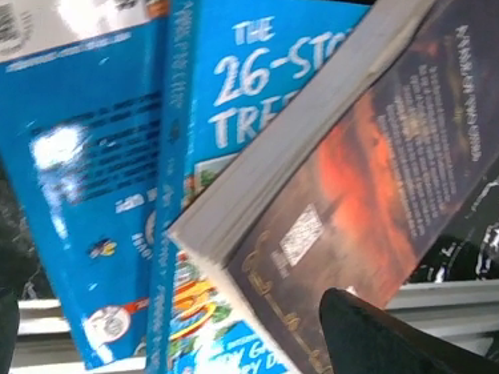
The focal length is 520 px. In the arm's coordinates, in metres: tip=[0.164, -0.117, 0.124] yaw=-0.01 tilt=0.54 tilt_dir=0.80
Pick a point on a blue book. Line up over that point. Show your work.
Blue book: at (241, 52)
Spot straight below the gripper: (93, 176)
Gap right in the picture: about 0.053 m
Gap up in the picture: about 0.054 m
Picture right, in the arm's axes = (cos(yaw), sin(yaw)) = (cos(-0.01), sin(-0.01)) = (1.000, -0.010)
Picture up, in the arm's axes = (-sin(yaw), cos(yaw)) = (0.010, 1.000)
Move = gap right * picture right + gap up * picture up = 0.053 * (1.000, -0.010) + 0.054 * (0.010, 1.000) = (0.054, 0.053) m
Target = tip + move = (0.164, -0.117) + (0.054, 0.053) = (0.218, -0.064) m
Distance to move = sqrt(0.054^2 + 0.053^2) = 0.076 m
Lined up before the move (within 0.02 m)? 0.076 >= 0.02, so no
